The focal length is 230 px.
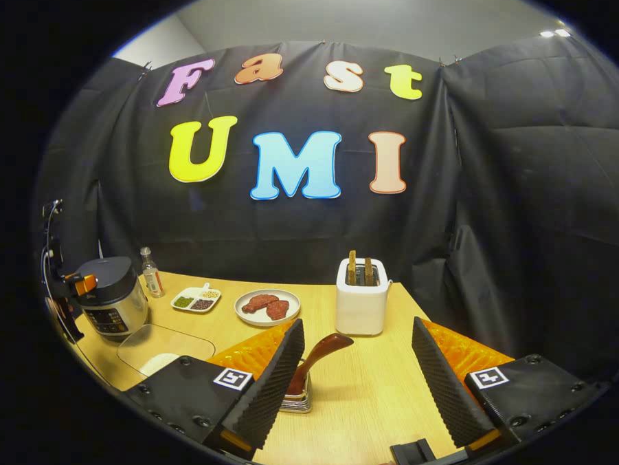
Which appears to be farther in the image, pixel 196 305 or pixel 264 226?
pixel 264 226

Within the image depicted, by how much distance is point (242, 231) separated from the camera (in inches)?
34.65

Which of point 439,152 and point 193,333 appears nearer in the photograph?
point 193,333

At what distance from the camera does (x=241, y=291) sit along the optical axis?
75.3 cm

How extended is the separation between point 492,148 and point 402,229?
0.559 meters

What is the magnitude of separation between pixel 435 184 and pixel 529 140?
476 millimetres

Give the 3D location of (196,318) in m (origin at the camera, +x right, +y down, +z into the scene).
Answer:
(-0.357, 0.282, 0.553)

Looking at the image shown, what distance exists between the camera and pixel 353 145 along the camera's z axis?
2.720ft

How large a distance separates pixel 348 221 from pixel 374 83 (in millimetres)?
751

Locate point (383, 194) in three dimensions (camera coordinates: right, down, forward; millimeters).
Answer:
(300, -181, 863)

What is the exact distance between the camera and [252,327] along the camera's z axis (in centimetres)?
53.2

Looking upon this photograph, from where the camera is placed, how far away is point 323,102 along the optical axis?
0.791 m

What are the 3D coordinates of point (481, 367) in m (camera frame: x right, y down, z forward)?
(0.072, 0.072, 0.058)

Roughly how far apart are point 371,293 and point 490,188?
0.652 meters

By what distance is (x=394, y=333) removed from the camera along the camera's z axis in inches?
18.43

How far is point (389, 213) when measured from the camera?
0.879 metres

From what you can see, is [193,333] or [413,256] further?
[413,256]

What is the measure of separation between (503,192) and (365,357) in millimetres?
751

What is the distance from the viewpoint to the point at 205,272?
0.897 metres

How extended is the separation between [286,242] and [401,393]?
2.387 ft

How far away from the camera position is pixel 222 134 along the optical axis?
2.586 ft
